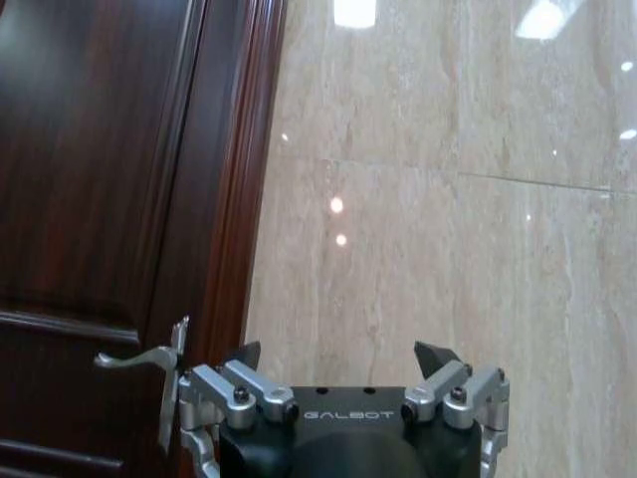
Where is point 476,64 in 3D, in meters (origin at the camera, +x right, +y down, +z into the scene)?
(0.220, -0.188, 0.456)

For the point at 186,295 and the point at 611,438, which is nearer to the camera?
the point at 611,438

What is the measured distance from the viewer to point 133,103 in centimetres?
58.2

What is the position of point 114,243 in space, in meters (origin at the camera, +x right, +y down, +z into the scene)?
(-0.344, 0.003, 0.541)

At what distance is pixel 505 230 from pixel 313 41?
0.333m

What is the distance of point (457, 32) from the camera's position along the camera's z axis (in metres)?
0.469

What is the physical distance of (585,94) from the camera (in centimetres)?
43.2

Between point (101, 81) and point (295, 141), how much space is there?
41.6 cm

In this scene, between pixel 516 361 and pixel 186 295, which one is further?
pixel 186 295

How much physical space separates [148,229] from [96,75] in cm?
26.1

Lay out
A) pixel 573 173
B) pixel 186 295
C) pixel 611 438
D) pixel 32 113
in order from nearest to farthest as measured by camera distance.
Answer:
pixel 611 438 → pixel 573 173 → pixel 186 295 → pixel 32 113

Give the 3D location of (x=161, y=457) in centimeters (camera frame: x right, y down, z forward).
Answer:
(-23.0, 23.5, 46.6)

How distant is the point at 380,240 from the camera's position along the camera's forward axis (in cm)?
41.3

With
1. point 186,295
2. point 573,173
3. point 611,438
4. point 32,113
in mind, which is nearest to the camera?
point 611,438

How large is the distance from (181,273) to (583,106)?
1.988ft

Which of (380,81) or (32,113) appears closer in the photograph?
(380,81)

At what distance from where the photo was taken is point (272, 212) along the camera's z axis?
1.408 feet

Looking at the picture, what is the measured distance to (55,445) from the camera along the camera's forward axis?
1.592 ft

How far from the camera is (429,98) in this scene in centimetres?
45.1

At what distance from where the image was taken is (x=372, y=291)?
0.401 m

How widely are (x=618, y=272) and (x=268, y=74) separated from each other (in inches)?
18.65

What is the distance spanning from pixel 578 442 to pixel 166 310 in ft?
1.825

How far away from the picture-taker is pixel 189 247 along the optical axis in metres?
0.527
